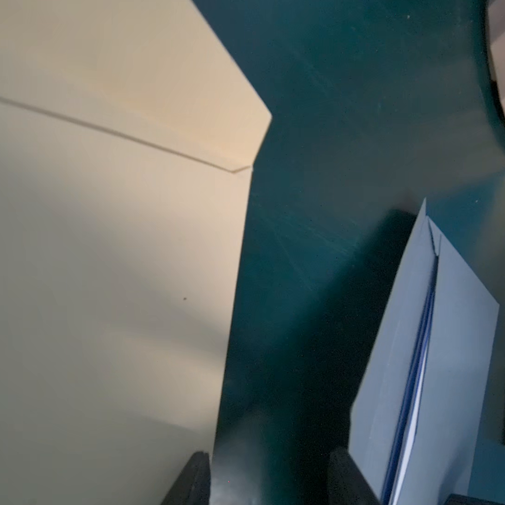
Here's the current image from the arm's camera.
Prompt: Along the line the hand is pointing, how far ahead of the fingertips does the grey envelope at pixel [455, 339] lie? [centimeters] Just the number.
Response: 8.0

Prompt: To center the tan envelope at pixel [22, 268] on the gripper's axis, what sideways and vertical motion is required? [centimeters]
Response: left by 5.7, then up by 5.7

Prompt: Relative to my fingertips, how far to the side is the grey envelope at pixel [455, 339]? [centimeters]
Response: right by 10.6

